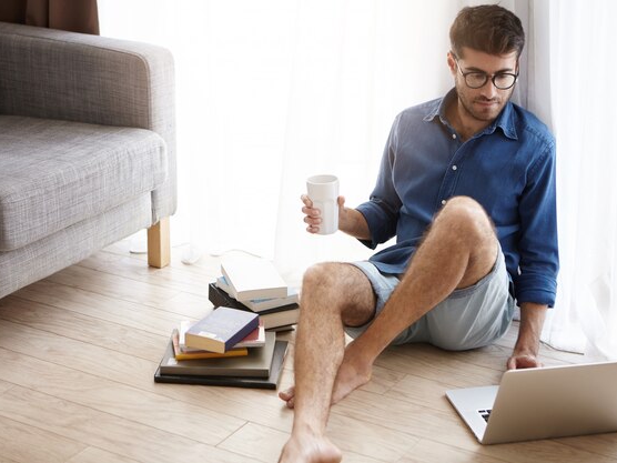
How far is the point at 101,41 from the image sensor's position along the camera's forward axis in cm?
296

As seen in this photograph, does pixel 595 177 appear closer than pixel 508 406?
No

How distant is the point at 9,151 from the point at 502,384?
151 cm

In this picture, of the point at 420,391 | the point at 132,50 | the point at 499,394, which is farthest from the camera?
the point at 132,50

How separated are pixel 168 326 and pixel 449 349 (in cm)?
79

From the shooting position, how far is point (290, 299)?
2.63m

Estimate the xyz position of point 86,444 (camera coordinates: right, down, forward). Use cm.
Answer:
(-49, 47, 208)

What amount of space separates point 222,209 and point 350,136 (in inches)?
22.0

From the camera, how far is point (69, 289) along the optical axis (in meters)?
2.92

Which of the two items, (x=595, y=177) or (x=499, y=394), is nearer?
(x=499, y=394)

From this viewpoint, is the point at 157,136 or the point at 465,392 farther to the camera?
the point at 157,136

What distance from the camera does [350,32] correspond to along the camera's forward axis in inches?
112

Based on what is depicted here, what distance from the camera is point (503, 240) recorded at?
2460 mm

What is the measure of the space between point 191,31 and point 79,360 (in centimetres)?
122

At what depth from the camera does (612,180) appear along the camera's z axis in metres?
2.50

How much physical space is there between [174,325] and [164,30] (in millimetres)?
1103

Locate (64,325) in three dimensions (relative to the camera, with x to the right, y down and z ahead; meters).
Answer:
(-0.69, 0.27, 2.67)

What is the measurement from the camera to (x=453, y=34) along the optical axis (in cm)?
239

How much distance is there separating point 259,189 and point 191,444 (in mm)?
1311

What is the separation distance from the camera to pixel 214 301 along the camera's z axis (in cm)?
272

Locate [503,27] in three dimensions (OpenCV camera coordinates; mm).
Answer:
(475, -498, 2300)

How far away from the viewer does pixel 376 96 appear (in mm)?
2901

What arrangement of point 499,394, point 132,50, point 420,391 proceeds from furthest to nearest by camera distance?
1. point 132,50
2. point 420,391
3. point 499,394
